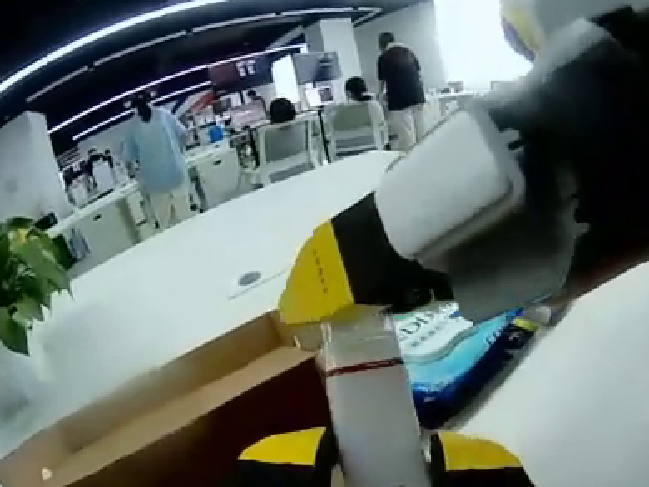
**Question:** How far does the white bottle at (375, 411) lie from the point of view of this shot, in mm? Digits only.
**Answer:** 97

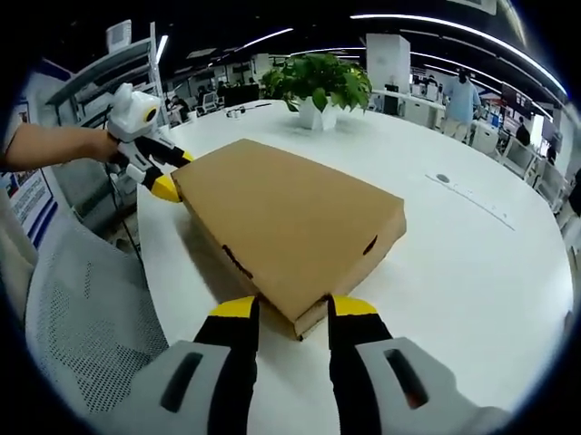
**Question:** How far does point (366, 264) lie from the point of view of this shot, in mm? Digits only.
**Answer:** 139

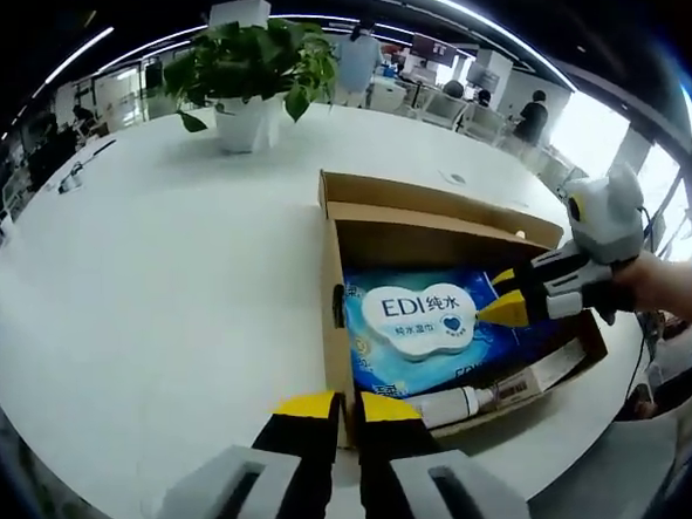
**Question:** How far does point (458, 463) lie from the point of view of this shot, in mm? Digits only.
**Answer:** 46

